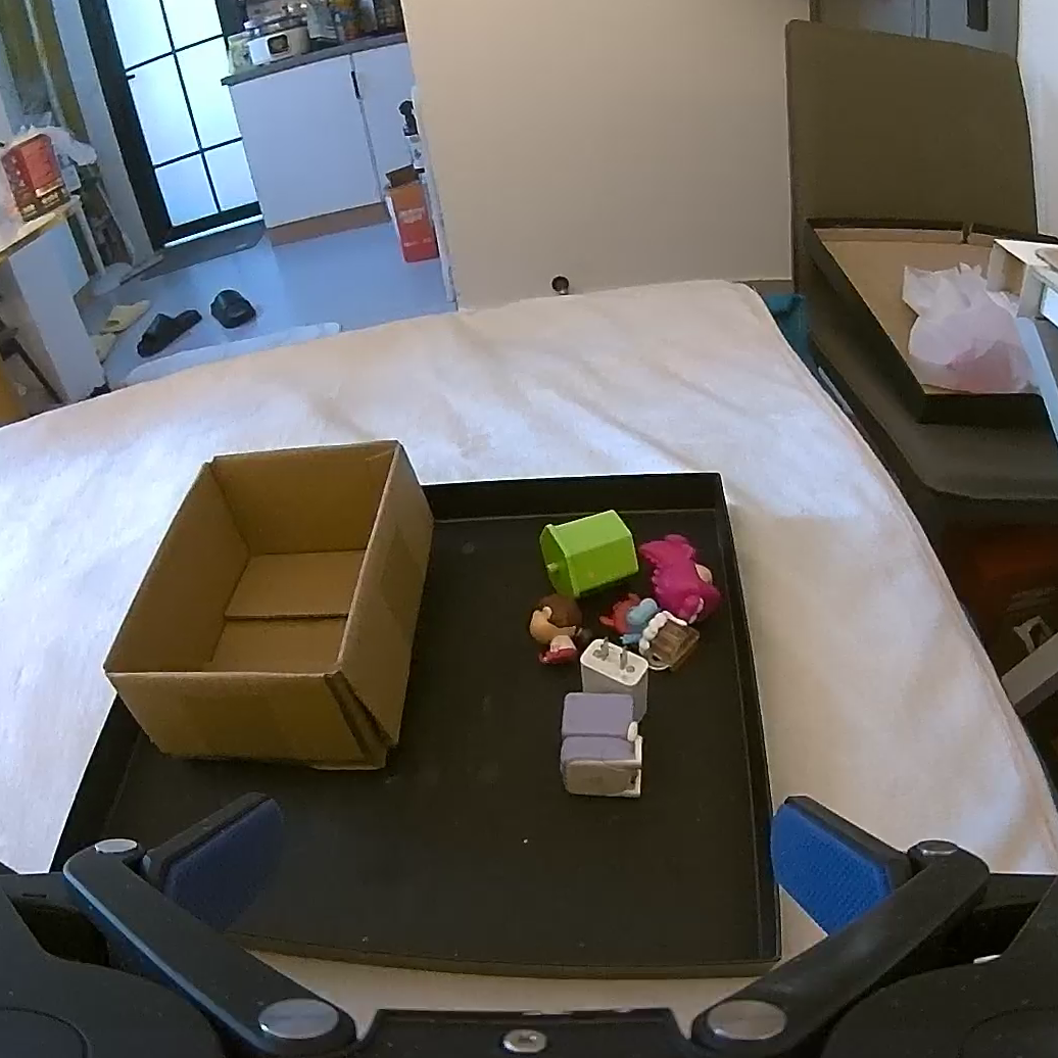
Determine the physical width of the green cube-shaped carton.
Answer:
roughly 5.9 centimeters
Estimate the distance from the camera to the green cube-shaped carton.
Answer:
Around 47.8 centimeters.
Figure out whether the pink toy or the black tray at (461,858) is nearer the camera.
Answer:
Pretty sure it's the black tray.
